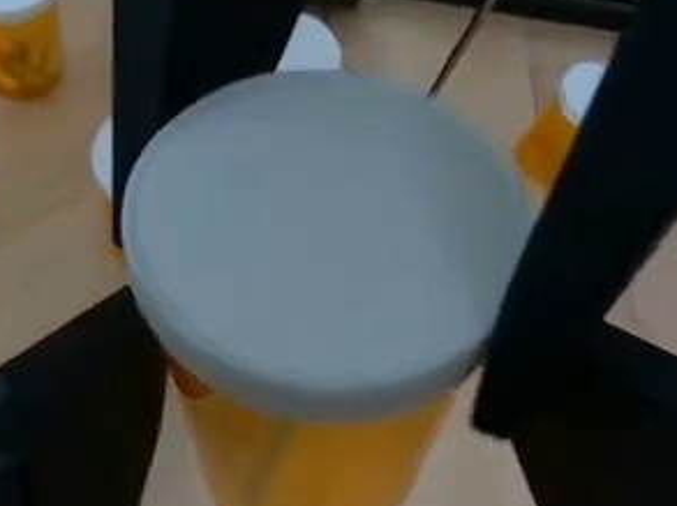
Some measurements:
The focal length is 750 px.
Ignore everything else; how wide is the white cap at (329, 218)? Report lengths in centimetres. I'd say 4.2 centimetres.
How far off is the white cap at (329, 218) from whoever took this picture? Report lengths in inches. Looks like 3.2 inches.
